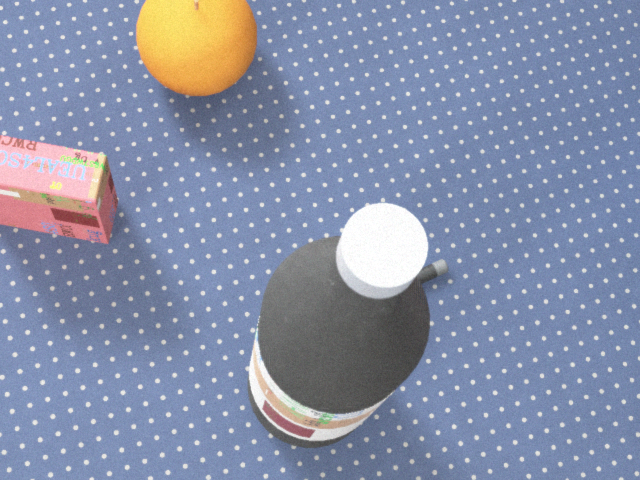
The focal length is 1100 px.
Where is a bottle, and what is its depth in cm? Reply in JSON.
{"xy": [340, 328], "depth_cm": 44.0}
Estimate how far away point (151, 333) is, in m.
0.668
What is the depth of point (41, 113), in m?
0.702
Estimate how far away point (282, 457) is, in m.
0.654
